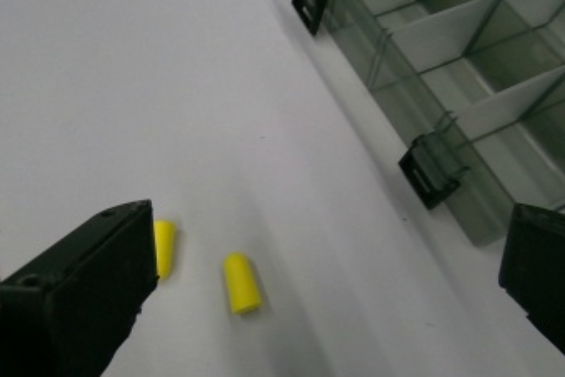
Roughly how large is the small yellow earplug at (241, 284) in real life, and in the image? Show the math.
True span ≈ 2.5 cm
Opposite edges: (235, 252), (247, 311)
Apparent span = √((247 − 235)² + (311 − 252)²) = 60 px
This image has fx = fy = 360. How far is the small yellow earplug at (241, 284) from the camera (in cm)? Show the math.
Distance = focal length × true span ÷ apparent span = 360 × 2.5 ÷ 60 = 15.0 cm
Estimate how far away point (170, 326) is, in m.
0.150
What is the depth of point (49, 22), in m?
0.217
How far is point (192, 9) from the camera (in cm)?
22.3
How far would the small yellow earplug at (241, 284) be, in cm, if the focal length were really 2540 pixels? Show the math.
Distance = focal length × true span ÷ apparent span = 2540 × 2.5 ÷ 60 = 105.8 cm
